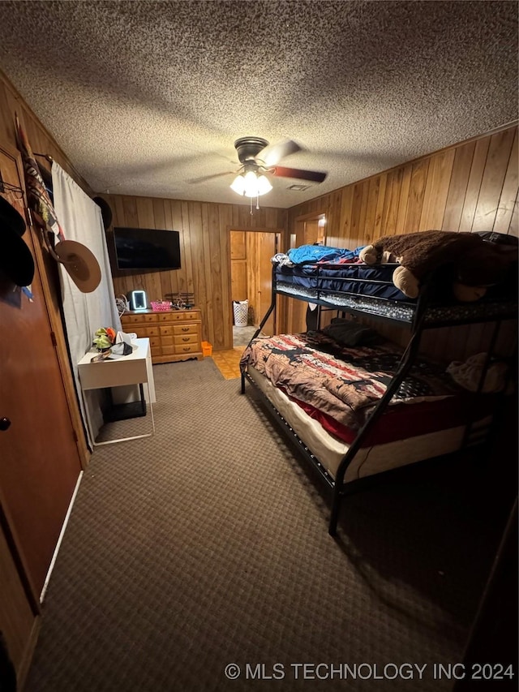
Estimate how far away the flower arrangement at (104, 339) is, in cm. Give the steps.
Opposite edges: (104, 327), (104, 351)
True size: about 22.0 cm
Size in pixels = 351 - 327 = 24 px
Focal length: about 270 px
Depth = focal length * true size / size in pixels = 270 * 22.0 / 24 = 247.5 cm
